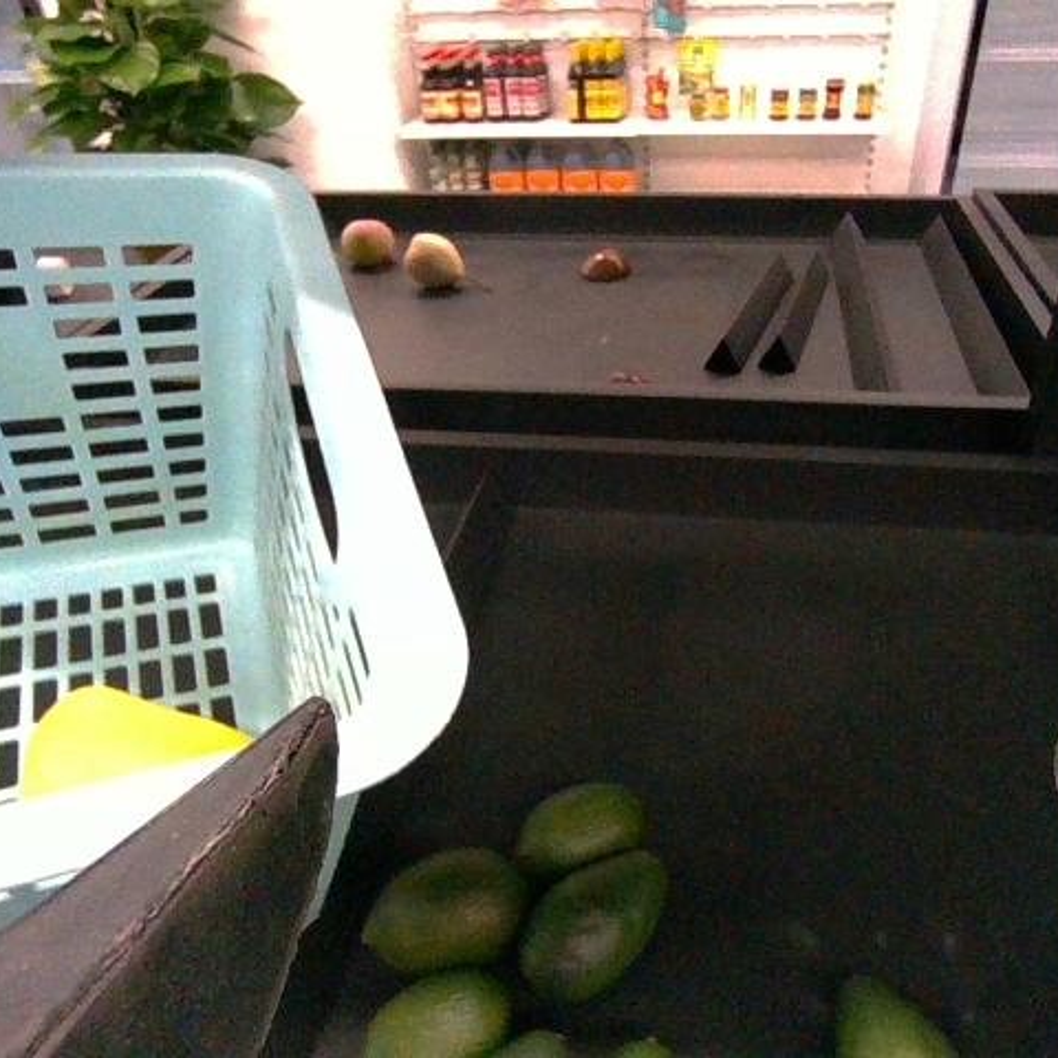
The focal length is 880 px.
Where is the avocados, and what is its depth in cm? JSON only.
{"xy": [589, 922], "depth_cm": 45.7}
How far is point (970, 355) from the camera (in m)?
1.09
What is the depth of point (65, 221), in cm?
30.6
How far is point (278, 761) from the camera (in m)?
0.09
